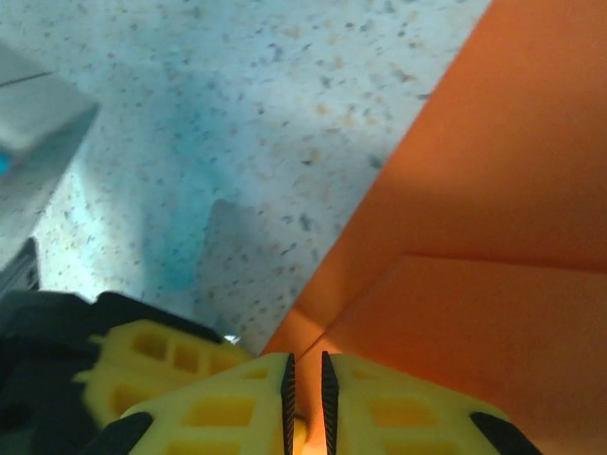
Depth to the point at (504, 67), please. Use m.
0.072m

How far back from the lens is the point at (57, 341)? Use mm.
92mm

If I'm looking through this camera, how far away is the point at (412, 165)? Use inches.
3.4in

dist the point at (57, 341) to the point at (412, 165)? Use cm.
9.2cm

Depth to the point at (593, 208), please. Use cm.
6.7cm

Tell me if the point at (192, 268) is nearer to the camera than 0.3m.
Yep

